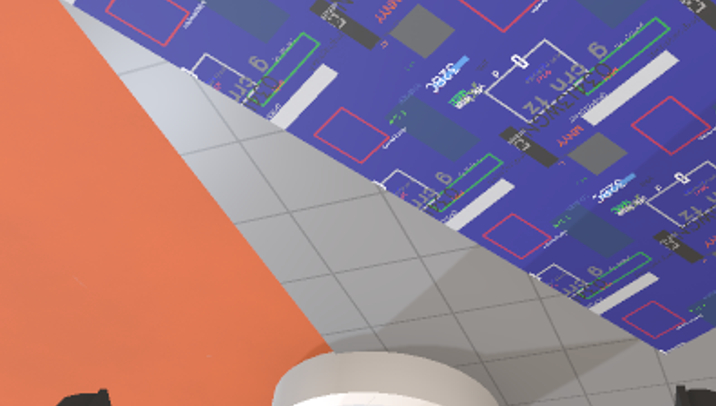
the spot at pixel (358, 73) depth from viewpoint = 20.9 cm
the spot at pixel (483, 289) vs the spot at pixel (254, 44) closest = The spot at pixel (254, 44)
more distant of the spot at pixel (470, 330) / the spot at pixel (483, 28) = The spot at pixel (470, 330)
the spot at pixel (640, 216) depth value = 22.9 cm
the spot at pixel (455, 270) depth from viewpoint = 29.7 cm
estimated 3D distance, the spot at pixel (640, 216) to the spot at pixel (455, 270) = 8.1 cm
